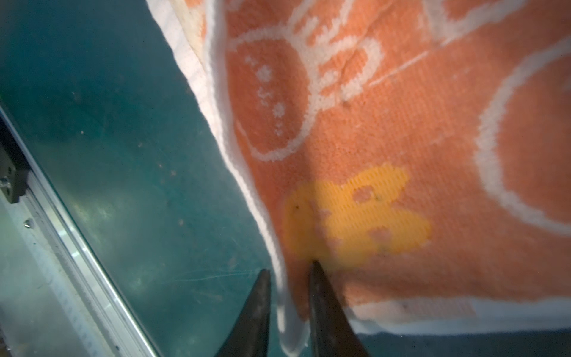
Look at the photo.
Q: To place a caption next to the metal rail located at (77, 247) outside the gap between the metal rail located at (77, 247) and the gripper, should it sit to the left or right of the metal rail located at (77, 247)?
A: Left
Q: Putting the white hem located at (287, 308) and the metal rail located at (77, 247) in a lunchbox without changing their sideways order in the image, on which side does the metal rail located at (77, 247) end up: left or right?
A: Left
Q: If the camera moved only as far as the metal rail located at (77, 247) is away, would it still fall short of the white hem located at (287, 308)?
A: No
